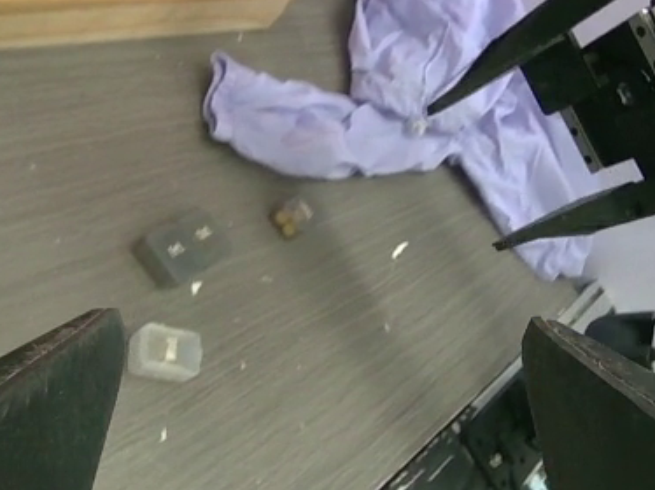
Query: From the camera, how far is the surface at (x=151, y=200)? Report lengths in cm. Digits only.
Result: 48.6
Query: Please report the distance between the lens and the surface at (x=435, y=298). Report lengths in cm. Digits only.
Result: 65.3
Query: Give me the range from the camera to the surface at (x=62, y=429). Report lengths in cm. Digits only.
Result: 11.4
Query: Depth estimate for the surface at (x=605, y=338), please. Report lengths in cm. Digits only.
Result: 58.5
Query: Less than 87 centimeters from the camera: is that where the surface at (x=212, y=412) is?
Result: Yes
